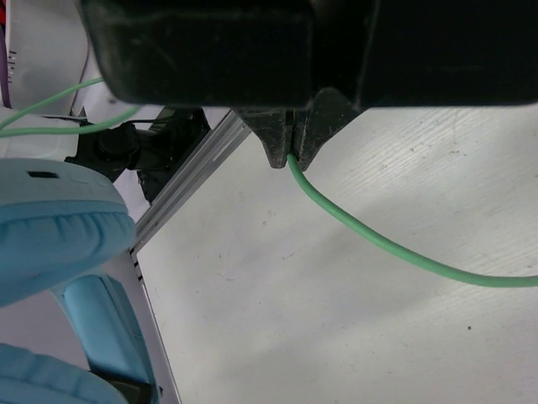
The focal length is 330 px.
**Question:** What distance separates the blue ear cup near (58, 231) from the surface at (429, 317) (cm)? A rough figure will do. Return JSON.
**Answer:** {"answer_cm": 28}

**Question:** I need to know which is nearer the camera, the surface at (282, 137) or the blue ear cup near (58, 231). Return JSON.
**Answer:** {"answer": "surface at (282, 137)"}

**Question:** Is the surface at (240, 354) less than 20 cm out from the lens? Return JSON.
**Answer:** {"answer": false}

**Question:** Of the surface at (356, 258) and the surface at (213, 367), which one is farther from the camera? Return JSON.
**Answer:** {"answer": "surface at (213, 367)"}

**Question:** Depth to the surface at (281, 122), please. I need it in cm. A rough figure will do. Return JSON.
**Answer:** {"answer_cm": 9}

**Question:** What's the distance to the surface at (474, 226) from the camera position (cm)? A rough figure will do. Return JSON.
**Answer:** {"answer_cm": 25}

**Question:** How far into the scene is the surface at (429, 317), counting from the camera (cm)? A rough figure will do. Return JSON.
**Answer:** {"answer_cm": 28}

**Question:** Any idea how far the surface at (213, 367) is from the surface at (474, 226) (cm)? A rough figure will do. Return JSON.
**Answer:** {"answer_cm": 40}

